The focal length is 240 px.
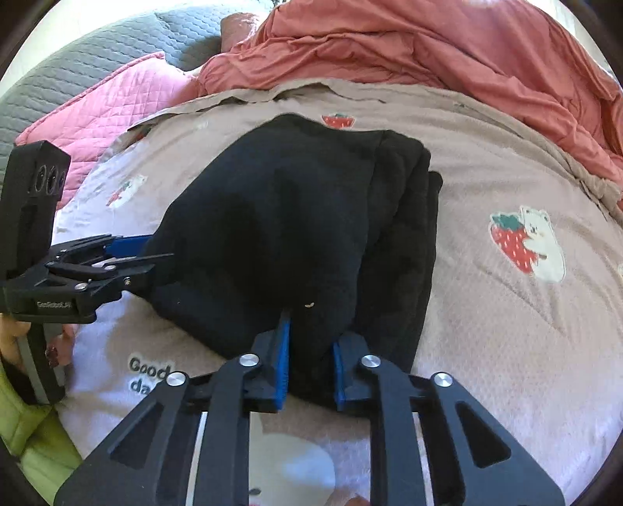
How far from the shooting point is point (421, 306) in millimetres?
131

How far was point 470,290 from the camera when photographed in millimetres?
140

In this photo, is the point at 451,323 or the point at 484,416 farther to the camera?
the point at 451,323

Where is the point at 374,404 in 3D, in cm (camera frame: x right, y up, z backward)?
(2.0, -4.6, -6.1)

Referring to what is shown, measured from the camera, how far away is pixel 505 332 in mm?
114

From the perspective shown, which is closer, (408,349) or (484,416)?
(484,416)

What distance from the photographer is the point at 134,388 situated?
0.399 feet

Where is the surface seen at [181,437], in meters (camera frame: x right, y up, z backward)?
(-0.036, -0.052, -0.046)

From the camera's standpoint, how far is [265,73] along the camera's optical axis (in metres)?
0.437

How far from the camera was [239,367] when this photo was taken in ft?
0.236

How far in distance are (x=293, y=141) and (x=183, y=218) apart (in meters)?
0.110

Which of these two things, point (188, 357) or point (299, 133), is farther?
point (299, 133)

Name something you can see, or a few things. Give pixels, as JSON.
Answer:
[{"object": "pink quilted pillow", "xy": [113, 101]}]

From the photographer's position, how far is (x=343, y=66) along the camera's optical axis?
16.19 inches

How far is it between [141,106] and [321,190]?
2.725ft

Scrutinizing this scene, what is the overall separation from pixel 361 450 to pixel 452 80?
1.851 feet

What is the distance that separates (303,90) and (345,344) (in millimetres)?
500

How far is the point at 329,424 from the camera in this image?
4.23 inches
